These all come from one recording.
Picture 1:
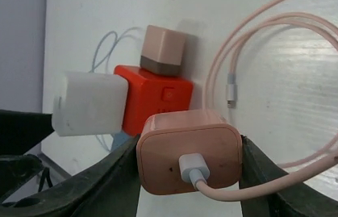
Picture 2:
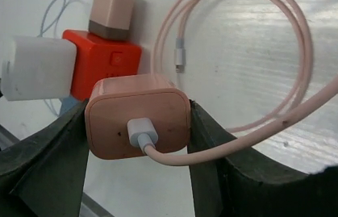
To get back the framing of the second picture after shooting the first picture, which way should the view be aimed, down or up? down
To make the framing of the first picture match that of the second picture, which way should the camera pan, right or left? right
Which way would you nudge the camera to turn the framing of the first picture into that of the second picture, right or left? right
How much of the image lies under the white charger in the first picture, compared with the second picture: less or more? less
